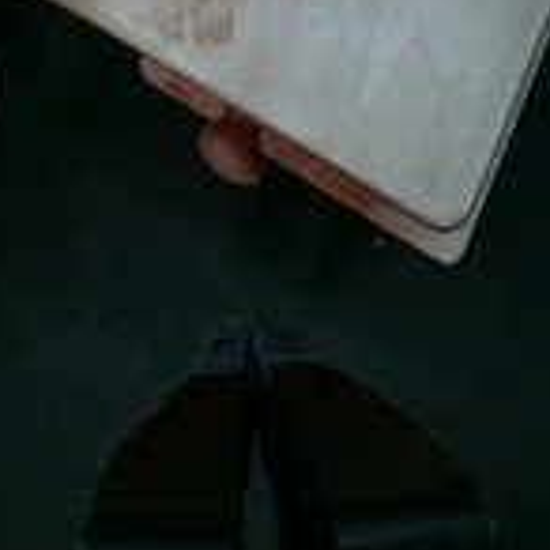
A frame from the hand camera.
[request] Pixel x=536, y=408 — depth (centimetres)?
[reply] About 22.9 cm.
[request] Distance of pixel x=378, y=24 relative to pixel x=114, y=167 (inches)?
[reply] About 7.3 in.
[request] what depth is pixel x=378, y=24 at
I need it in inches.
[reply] About 5.2 in.
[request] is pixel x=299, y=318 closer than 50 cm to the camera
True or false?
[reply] True.
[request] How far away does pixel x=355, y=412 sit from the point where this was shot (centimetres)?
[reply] About 9.7 cm.
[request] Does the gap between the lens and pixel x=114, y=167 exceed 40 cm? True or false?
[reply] False.
